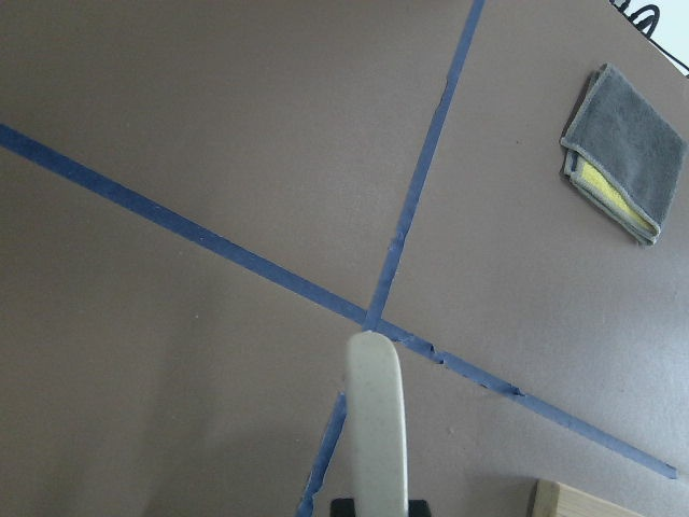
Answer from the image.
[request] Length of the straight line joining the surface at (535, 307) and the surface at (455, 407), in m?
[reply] 0.106
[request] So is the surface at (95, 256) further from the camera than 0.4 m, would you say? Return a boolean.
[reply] False
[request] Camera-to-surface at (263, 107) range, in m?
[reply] 0.300
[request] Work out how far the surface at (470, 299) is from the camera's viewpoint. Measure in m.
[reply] 0.350
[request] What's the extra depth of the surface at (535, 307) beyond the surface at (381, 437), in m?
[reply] 0.234
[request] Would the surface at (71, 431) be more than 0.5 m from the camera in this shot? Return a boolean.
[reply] False
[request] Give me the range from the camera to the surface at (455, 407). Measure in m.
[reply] 0.330
